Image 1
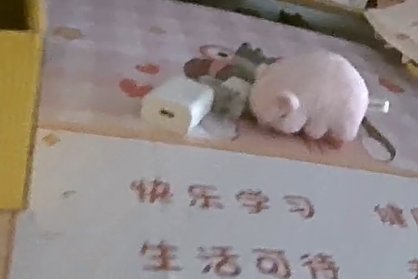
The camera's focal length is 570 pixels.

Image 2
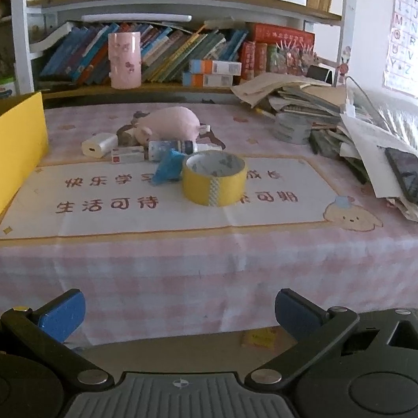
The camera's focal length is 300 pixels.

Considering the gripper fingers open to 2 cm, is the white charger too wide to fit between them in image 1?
yes

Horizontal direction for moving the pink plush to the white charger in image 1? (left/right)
left

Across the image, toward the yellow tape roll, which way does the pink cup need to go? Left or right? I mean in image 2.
right

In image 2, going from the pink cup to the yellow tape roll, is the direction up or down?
down

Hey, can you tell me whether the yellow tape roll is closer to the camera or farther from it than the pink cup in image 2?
closer

